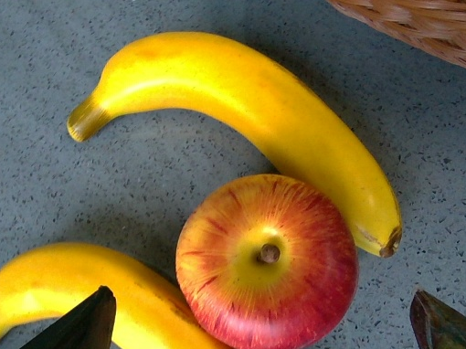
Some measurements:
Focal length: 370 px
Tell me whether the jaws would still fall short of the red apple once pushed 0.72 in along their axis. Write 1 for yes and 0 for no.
1
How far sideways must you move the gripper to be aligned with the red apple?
0.3 in right
